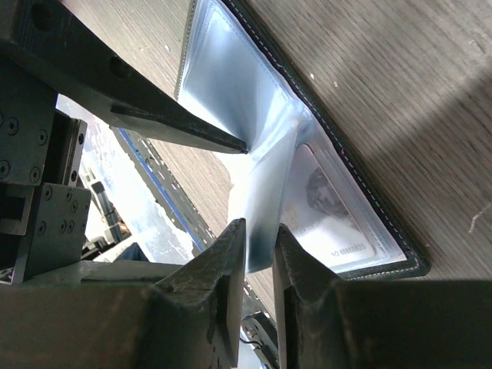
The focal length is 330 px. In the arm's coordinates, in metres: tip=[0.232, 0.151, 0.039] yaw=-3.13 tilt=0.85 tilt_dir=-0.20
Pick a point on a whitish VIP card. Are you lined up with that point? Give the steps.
Whitish VIP card: pixel (317, 217)
Spot straight below the gripper: (260, 226)
Gap right in the image ≈ 0.012 m
Gap up in the image ≈ -0.002 m
Image right, in the arm's axes = (cos(yaw), sin(yaw)) = (cos(-3.13), sin(-3.13)) = (-1.000, -0.012)
Image up, in the arm's axes = (-sin(yaw), cos(yaw)) = (0.012, -1.000)
Move = gap right * image right + gap up * image up = 0.012 * (-1.000, -0.012) + (-0.002) * (0.012, -1.000) = (-0.012, 0.002) m
Goal = tip + move = (0.232, 0.151) + (-0.012, 0.002) = (0.220, 0.153) m
Distance to move = sqrt((-0.012)^2 + 0.002^2) = 0.012 m
Lined up (within 0.02 m)? 0.012 < 0.02, so yes
